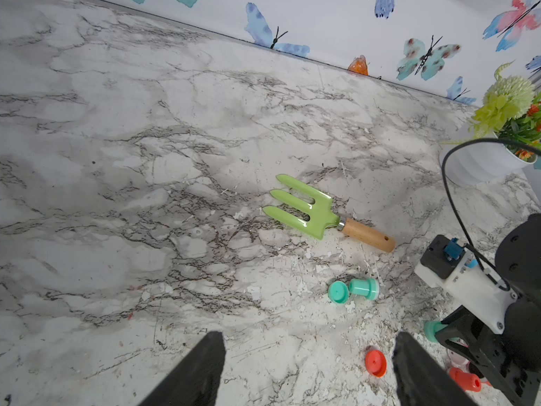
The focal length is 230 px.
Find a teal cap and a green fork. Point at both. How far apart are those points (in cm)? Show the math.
Teal cap: pixel (338, 293), depth ≈ 30.3 cm
Green fork: pixel (322, 217), depth ≈ 33.3 cm
Gap across the image ≈ 9.2 cm
Depth gap = 33.3 - 30.3 = 3.0 cm
Distance = √(gap across the image² + depth gap²) = √(9.2² + 3.0²) = 9.7 cm
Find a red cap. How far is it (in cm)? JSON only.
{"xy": [376, 361], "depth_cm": 28.9}
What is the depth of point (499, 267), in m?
0.168
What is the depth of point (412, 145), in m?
0.490
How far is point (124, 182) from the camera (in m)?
0.262
